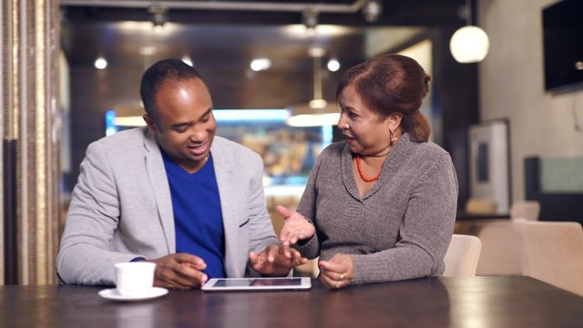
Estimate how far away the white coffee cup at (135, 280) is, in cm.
143.6
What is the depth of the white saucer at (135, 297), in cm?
145.0
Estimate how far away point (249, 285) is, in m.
1.585
